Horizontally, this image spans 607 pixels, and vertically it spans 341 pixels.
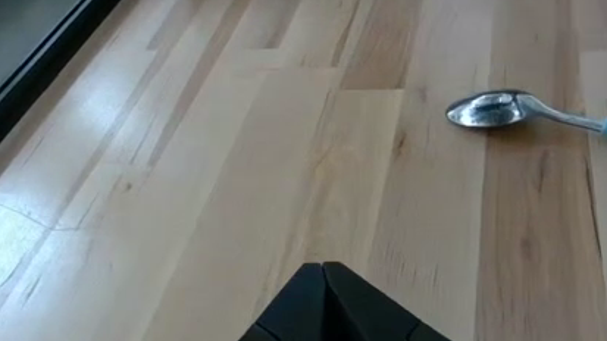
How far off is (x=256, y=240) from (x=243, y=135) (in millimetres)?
76

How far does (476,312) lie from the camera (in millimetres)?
179

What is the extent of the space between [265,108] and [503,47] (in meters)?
0.141

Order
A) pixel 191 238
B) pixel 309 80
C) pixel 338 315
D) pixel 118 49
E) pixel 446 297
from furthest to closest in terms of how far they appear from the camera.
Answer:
pixel 118 49, pixel 309 80, pixel 191 238, pixel 446 297, pixel 338 315

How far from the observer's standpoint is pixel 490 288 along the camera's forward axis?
0.185 m

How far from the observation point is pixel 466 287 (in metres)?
0.187

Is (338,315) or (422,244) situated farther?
(422,244)

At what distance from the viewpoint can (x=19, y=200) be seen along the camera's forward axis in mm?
282

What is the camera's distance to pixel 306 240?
0.218 m

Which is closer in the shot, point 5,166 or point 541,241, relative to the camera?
point 541,241

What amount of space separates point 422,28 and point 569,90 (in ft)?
0.324

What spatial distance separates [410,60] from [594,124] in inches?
4.15

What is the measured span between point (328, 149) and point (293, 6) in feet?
0.512

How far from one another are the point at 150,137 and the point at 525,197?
0.698ft

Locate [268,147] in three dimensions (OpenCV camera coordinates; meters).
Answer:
(-0.020, -0.012, 0.265)

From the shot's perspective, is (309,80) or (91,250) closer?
(91,250)

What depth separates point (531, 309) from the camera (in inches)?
6.94

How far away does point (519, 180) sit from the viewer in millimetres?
216

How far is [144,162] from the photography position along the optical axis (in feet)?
0.919

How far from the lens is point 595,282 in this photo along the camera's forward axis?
178 mm

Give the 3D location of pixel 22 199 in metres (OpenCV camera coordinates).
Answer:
(-0.172, 0.017, 0.282)

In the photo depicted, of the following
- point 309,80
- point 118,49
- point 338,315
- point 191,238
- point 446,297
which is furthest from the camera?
point 118,49

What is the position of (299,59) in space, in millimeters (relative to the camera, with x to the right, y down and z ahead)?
(-3, -72, 316)
